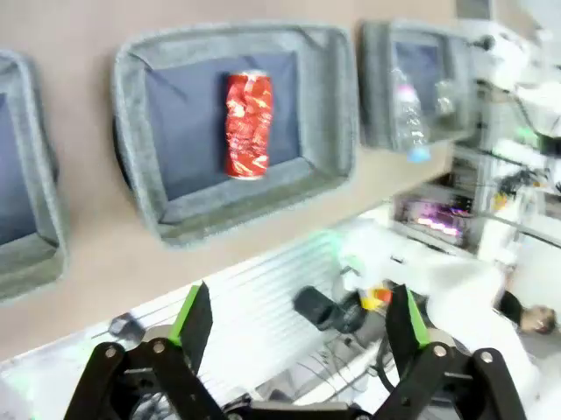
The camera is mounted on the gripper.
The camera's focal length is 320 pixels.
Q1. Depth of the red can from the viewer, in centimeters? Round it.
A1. 36 cm

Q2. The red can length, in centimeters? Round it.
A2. 13 cm

